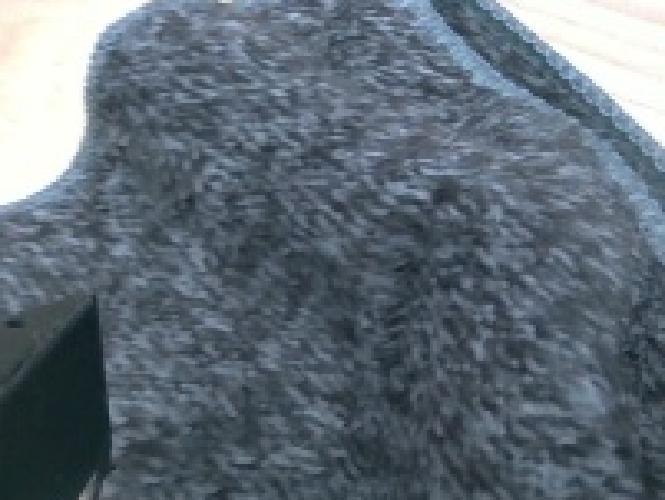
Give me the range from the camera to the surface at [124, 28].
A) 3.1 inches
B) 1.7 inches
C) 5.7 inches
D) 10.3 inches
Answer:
C
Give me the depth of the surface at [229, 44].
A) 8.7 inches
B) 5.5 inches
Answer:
B
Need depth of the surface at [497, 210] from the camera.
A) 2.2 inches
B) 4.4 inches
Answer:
B
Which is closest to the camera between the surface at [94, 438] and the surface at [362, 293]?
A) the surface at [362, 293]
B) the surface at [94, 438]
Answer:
B
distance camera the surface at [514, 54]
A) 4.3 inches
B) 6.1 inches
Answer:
B
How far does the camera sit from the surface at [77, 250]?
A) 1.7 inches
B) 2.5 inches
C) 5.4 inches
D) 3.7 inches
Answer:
C
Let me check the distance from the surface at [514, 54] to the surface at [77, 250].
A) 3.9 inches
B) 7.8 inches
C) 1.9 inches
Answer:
A
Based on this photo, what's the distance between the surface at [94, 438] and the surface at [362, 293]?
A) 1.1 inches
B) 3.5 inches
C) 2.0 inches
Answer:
C
